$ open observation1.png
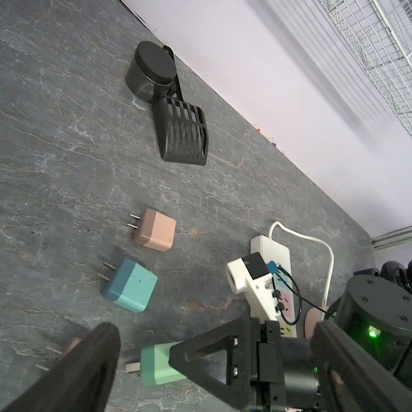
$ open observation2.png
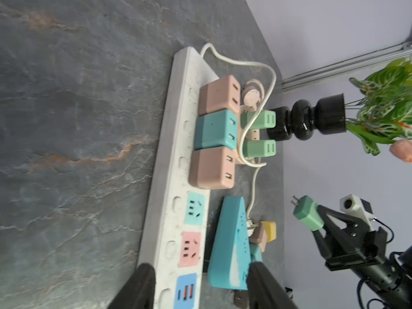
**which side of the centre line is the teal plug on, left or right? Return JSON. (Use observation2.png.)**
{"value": "right"}

